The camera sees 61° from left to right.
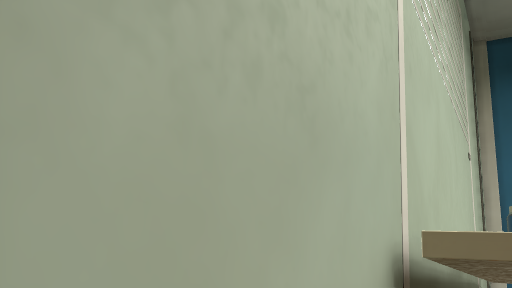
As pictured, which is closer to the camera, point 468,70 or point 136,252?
point 136,252

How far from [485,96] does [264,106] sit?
3.229m

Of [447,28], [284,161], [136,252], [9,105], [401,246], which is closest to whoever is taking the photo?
[9,105]

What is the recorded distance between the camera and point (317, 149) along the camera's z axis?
0.513 metres

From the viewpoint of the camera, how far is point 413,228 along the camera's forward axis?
93.7cm

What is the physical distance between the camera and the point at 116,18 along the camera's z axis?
0.262 meters

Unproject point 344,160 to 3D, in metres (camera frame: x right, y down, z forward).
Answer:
(0.119, 0.022, 0.592)

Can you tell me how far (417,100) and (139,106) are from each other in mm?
964

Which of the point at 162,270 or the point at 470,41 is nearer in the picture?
the point at 162,270

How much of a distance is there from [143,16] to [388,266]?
61.6 cm

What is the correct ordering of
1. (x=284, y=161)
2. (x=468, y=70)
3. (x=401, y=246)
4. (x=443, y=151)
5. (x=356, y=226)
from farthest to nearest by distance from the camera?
(x=468, y=70) → (x=443, y=151) → (x=401, y=246) → (x=356, y=226) → (x=284, y=161)

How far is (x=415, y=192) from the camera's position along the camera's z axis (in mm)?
987

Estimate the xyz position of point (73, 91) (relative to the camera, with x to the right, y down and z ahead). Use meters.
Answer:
(-0.096, -0.028, 0.231)

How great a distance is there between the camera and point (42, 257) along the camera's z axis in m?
0.209

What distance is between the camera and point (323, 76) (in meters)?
0.550

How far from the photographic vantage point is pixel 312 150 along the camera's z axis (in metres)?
0.500

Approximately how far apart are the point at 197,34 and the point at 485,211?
10.245 ft

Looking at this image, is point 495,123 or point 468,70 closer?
point 468,70

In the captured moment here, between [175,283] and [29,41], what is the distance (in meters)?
0.169

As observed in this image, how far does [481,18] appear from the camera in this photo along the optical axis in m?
3.035

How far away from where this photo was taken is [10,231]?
19.7 cm

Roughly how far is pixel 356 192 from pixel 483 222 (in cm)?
234.1

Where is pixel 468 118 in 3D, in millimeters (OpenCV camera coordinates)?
(1166, -140, 2407)
